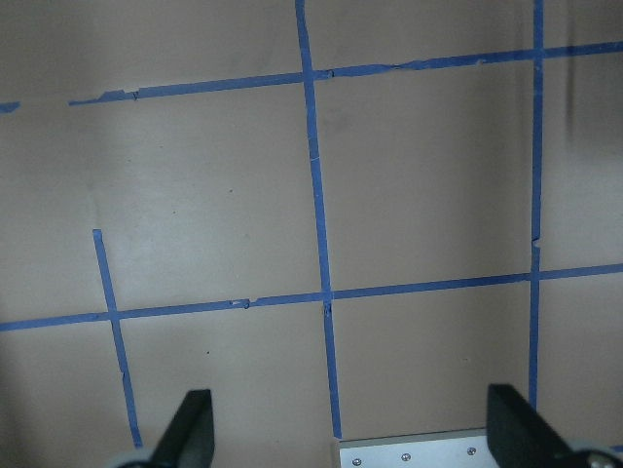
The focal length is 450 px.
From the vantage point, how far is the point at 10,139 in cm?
47.9

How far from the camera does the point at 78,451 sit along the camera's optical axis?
22.24 inches

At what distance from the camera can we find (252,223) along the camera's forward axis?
501 millimetres

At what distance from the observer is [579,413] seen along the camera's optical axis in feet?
1.83

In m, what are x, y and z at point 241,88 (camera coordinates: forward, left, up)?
(0.469, 0.074, 0.151)

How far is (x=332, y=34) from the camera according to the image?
459mm

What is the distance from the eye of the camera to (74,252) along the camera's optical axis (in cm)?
50.7

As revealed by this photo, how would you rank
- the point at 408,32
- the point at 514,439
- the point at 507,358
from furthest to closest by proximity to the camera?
the point at 507,358, the point at 408,32, the point at 514,439

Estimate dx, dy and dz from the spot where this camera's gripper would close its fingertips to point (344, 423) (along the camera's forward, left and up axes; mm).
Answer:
(399, -26, -176)

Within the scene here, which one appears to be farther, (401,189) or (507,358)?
(507,358)

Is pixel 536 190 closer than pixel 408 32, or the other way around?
pixel 408 32

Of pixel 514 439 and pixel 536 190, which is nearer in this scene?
pixel 514 439

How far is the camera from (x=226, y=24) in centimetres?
45.6

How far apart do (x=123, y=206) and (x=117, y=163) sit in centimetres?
4.7

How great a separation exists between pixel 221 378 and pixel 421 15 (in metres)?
0.46

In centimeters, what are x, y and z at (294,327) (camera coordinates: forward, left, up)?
(52.9, 2.2, -10.9)

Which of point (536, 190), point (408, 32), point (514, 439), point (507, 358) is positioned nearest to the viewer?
point (514, 439)

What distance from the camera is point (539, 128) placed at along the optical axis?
0.48 metres

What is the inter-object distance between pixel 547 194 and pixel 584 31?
0.17 meters

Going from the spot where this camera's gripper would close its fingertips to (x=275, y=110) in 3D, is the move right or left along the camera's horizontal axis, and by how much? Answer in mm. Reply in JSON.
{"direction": "left", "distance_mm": 51}

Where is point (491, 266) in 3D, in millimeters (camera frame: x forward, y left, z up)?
(515, -202, -37)

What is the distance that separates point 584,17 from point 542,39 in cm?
4.7

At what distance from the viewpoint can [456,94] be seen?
47.3 centimetres

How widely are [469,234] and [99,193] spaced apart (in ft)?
1.34

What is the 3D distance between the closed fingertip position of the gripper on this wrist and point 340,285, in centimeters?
35.9

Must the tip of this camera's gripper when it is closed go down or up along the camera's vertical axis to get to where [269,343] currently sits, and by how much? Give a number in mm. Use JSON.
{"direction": "down", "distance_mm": 72}

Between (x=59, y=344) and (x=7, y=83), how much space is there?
0.29 m
